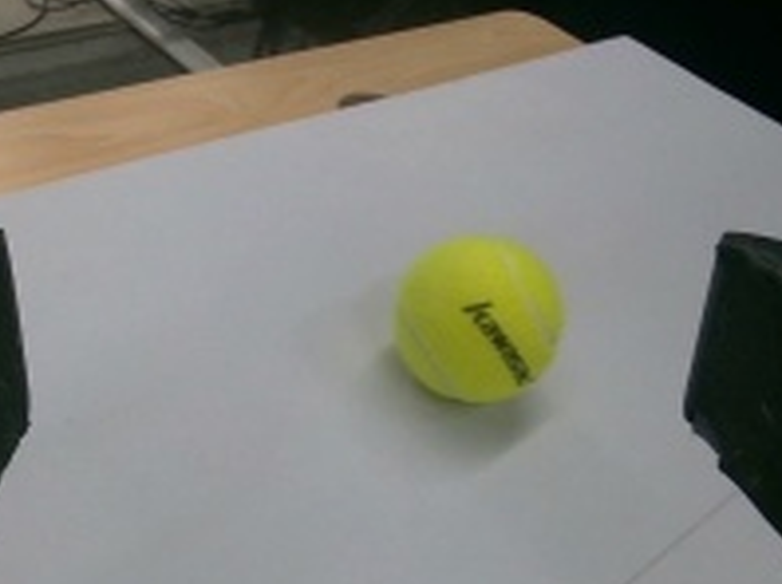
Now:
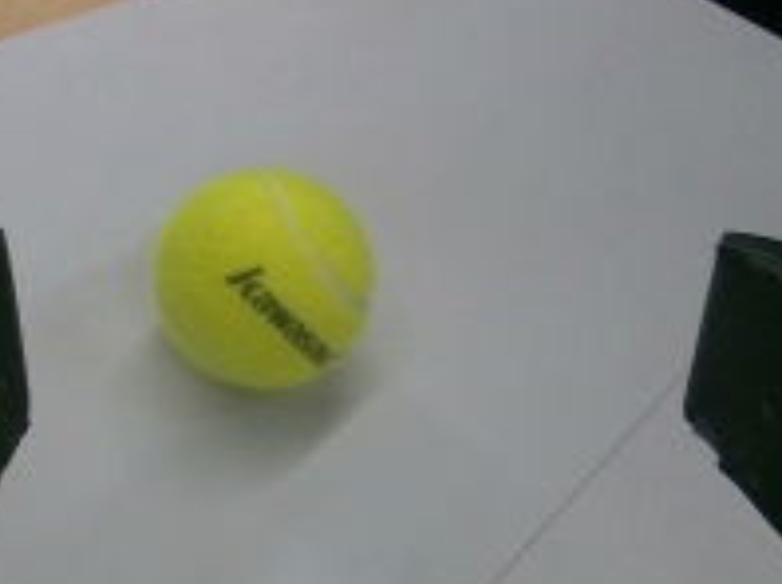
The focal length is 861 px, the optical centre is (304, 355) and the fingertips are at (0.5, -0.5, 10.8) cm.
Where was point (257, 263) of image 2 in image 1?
[488, 298]
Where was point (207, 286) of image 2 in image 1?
[447, 313]
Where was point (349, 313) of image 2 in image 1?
[546, 346]
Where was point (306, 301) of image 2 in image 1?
[519, 331]
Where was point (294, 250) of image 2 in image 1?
[513, 292]
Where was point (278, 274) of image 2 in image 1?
[502, 308]
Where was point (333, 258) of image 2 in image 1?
[539, 302]
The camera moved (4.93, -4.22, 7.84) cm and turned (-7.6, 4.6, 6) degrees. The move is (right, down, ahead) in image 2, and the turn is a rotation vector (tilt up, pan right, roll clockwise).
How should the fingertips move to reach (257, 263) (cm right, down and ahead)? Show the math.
Match in image 1: (488, 298)
Lens distortion: small
With the camera's turn undone = (488, 298) rotated by (7.6, -4.6, -6) degrees = (407, 168)
Shift in x = 407 - 257 = 150 px
Pixels from centre = 407 - 304 = 103 px
Depth = (focal length * move right - pixels from centre * move ahead) / shift = (861 * 4.93 - 103 * 7.84) / 150 = (4244.73 - 807.52) / 150 = 3437.21 / 150 = 22.9 cm
Right of the camera = (x - centre x) * depth / focal length = (257 - 304) * 22.9 / 861 = -1.3 cm
Down from the camera = (y - centre y) * depth / focal length = (263 - 355) * 22.9 / 861 = -2.4 cm
Offset = (right, down, depth) - fingertips = (-1.3, -2.4, 22.9) - (0.5, -0.5, 10.8) = (-1.8, -1.9, 12.1) cm
Between the fingers? no
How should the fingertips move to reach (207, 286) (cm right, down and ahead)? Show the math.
Match in image 1: (447, 313)
Lens distortion: small
With the camera's turn undone = (447, 313) rotated by (7.6, -4.6, -6) degrees = (367, 187)
Shift in x = 367 - 207 = 160 px
Pixels from centre = 367 - 304 = 63 px
Depth = (focal length * move right - pixels from centre * move ahead) / shift = (861 * 4.93 - 63 * 7.84) / 160 = (4244.73 - 493.92) / 160 = 3750.81 / 160 = 23.4 cm
Right of the camera = (x - centre x) * depth / focal length = (207 - 304) * 23.4 / 861 = -2.6 cm
Down from the camera = (y - centre y) * depth / focal length = (286 - 355) * 23.4 / 861 = -1.9 cm
Offset = (right, down, depth) - fingertips = (-2.6, -1.9, 23.4) - (0.5, -0.5, 10.8) = (-3.1, -1.4, 12.6) cm
Between the fingers? no
